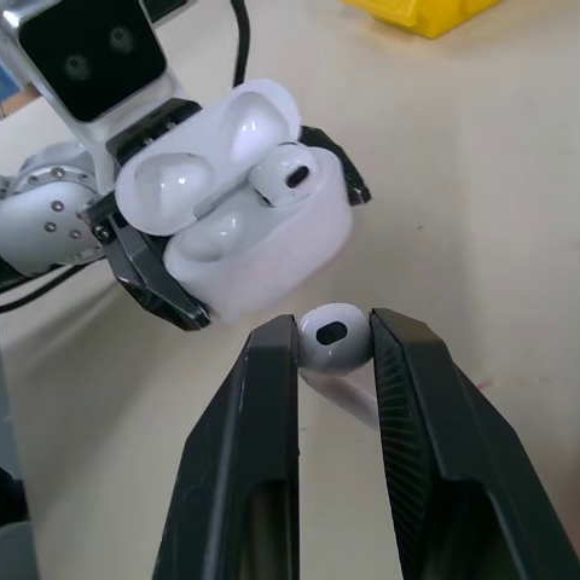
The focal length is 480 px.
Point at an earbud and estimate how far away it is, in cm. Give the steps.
Position in the image: (285, 175)
Opposite edges: (259, 192), (314, 156)
Apparent size = √((314 − 259)² + (192 − 156)²) = 66 px
True size ≈ 1.7 cm
Distance from the camera = focal length × true size / apparent size = 480 × 1.7 / 66 = 12.4 cm
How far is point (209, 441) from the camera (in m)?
0.065
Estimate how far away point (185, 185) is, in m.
0.130
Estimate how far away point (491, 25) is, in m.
0.356
